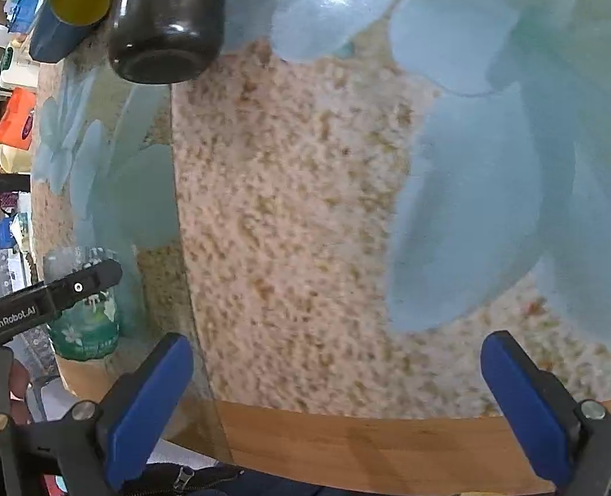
How far back from the lens is point column 184, row 140 (mm)? No need to be exact. Answer: Around 211 mm.
How far back from the lens is point column 556, row 106 (mm)? No need to be exact. Answer: Around 108 mm.
How far back from the lens is point column 212, row 118 (mm)? No need to be exact. Answer: Around 198 mm.
How far back from the lens is point column 451, row 400 (mm)? No need to be exact. Answer: Around 138 mm.
How far back from the lens is point column 481, row 297 (mm)? No need to be exact. Answer: Around 130 mm.
How far back from the lens is point column 483, row 214 (mm)? No need to be exact. Answer: Around 128 mm.
How far into the scene is point column 500, row 68, counting from the camera (mm)? No need to be exact. Answer: Roughly 118 mm.
